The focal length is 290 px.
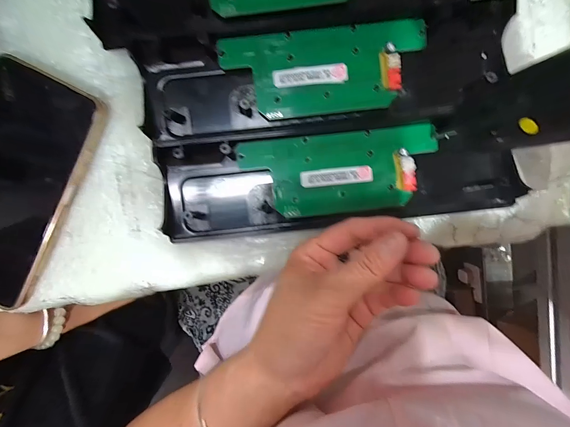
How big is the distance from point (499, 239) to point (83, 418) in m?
0.371

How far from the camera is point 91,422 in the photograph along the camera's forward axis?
250 millimetres

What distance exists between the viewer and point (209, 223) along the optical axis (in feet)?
0.681

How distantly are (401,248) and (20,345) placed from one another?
345 mm

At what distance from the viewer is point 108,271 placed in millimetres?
215

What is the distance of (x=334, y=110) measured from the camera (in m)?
0.199

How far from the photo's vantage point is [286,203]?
199mm

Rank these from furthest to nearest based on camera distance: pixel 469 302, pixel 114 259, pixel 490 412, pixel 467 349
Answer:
1. pixel 469 302
2. pixel 467 349
3. pixel 114 259
4. pixel 490 412

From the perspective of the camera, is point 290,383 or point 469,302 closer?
point 290,383

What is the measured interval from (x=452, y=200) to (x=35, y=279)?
1.022ft

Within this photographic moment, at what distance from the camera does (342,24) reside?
0.191 meters

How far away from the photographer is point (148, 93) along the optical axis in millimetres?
196

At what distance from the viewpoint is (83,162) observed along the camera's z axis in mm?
201

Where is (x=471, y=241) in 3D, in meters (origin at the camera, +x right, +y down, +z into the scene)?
(0.146, 0.022, 0.225)

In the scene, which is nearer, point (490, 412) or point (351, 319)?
point (490, 412)

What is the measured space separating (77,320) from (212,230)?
198 millimetres

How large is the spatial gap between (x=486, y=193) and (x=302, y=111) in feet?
0.477

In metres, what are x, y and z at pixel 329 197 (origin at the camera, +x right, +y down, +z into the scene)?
(0.031, -0.011, 0.201)

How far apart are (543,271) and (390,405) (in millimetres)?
269

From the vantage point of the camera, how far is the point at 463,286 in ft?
3.105

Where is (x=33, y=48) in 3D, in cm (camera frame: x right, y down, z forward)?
(-17.5, -11.5, 20.0)

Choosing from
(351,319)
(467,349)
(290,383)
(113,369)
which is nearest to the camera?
(290,383)

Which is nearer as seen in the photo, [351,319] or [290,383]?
[290,383]
